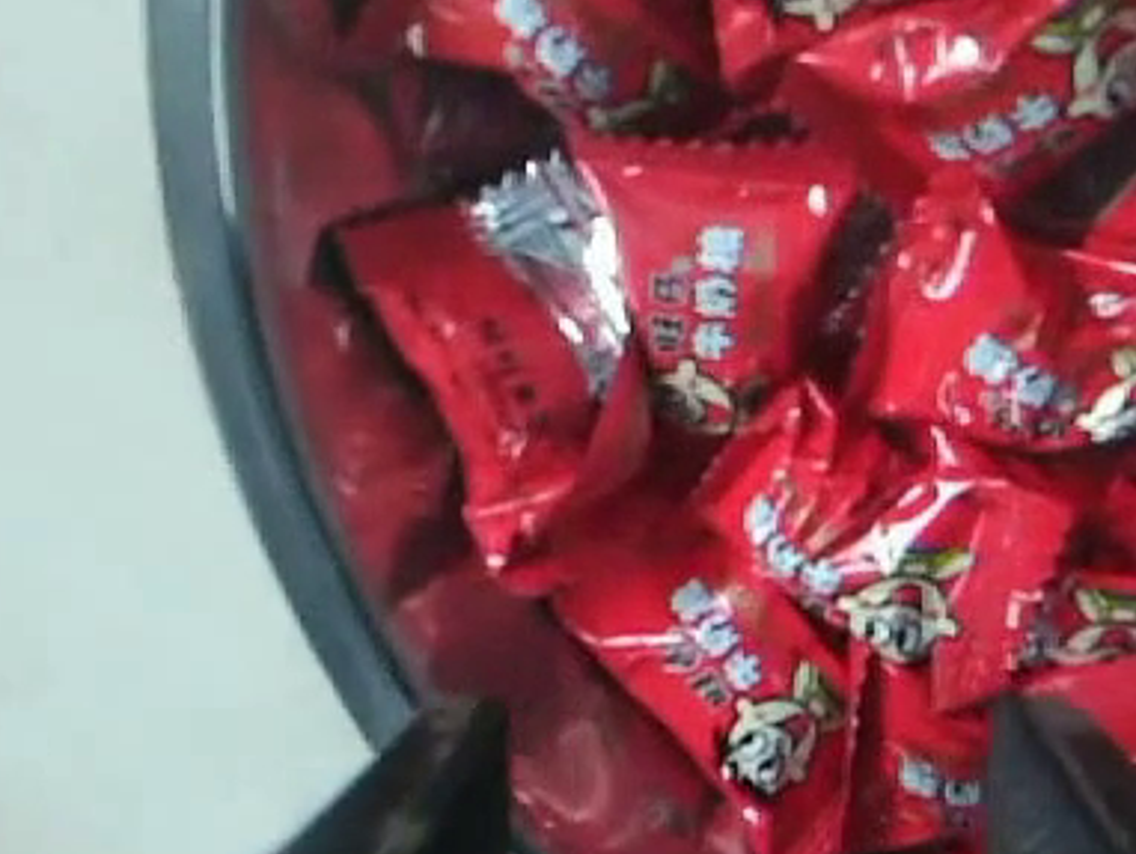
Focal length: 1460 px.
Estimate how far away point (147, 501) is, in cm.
20.0
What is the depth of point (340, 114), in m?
0.14
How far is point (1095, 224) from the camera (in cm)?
14.5
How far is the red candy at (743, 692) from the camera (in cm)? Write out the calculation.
Actual size ~ 4.3 cm
Edge pixels: (604, 518), (841, 816)
Size in the image = sqrt((841 - 604)**2 + (816 - 518)**2) = 381 px
Depth = focal length * actual size / size in the image = 1460 * 4.3 / 381 = 16.5 cm
